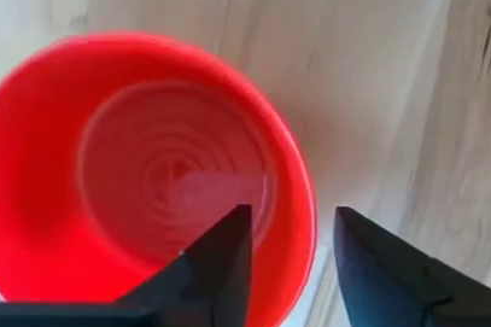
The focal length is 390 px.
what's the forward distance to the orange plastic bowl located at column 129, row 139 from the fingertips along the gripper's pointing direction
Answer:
2.2 inches
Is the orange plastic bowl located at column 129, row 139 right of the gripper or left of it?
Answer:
left
